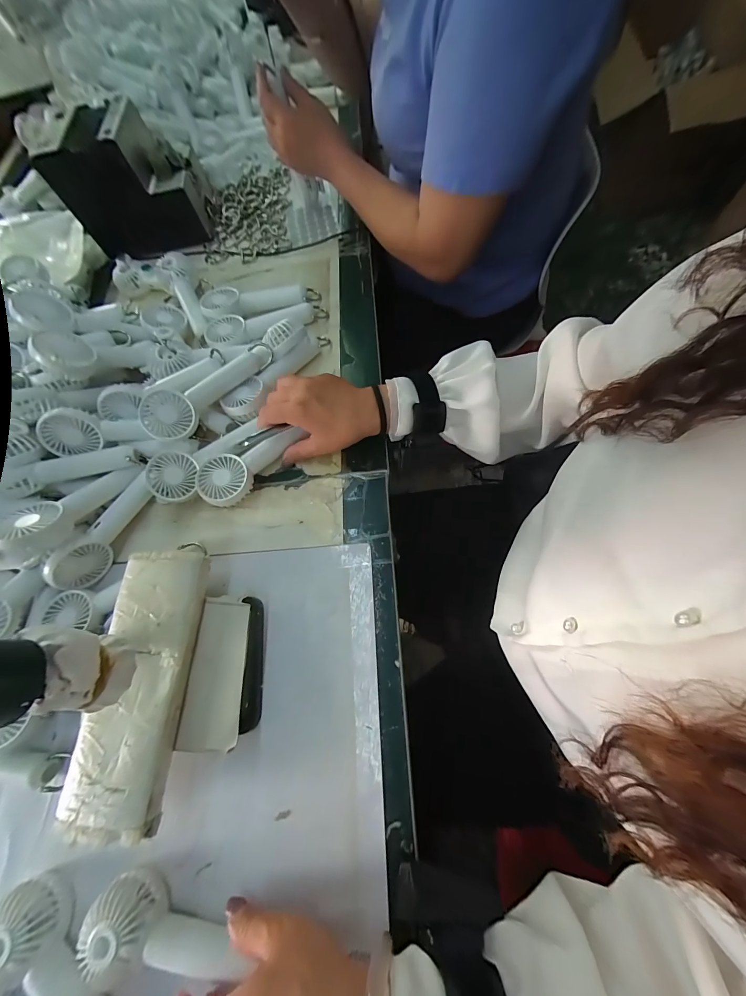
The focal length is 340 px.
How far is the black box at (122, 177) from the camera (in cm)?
53.7
